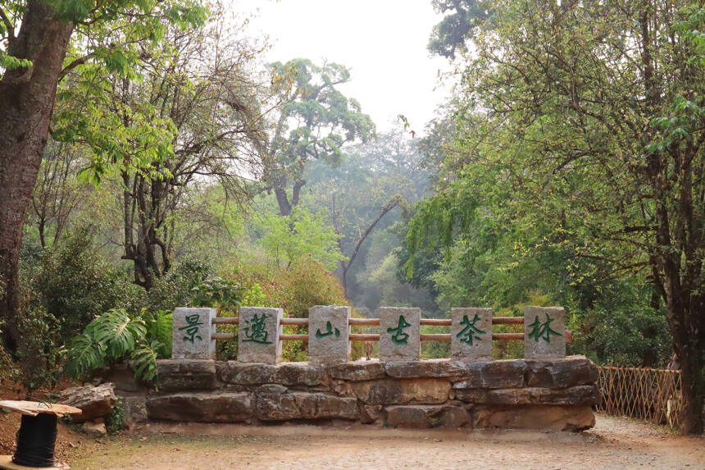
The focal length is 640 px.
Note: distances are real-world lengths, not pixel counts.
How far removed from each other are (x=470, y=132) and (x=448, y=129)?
15.8 meters

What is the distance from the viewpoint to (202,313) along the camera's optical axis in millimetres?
8805

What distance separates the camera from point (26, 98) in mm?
7656

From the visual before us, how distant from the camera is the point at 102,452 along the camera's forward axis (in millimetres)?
7020

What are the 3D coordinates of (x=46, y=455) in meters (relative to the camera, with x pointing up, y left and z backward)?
(-2.01, 2.80, -5.81)

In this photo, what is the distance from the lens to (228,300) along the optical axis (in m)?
10.1

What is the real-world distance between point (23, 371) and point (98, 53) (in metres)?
3.85

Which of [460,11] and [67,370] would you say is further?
[460,11]

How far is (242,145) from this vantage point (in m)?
12.4

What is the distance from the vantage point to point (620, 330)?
13.3 meters

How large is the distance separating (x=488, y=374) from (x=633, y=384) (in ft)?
15.8

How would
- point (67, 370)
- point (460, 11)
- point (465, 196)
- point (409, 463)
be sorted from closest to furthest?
point (409, 463), point (67, 370), point (465, 196), point (460, 11)

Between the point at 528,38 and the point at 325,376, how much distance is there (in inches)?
220

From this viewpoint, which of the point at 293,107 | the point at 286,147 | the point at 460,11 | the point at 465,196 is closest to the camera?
the point at 465,196

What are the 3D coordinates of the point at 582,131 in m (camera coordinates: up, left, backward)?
(1.40, -3.12, -8.65)

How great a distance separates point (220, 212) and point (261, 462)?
47.4ft

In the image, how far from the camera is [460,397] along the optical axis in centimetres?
852

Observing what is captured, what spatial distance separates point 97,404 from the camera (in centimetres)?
760

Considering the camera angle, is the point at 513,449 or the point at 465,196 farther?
the point at 465,196

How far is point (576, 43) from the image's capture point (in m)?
8.56

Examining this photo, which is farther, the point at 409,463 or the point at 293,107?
the point at 293,107

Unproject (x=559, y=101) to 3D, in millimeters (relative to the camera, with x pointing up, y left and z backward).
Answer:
(1841, -2851, -8766)

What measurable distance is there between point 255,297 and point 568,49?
681 centimetres
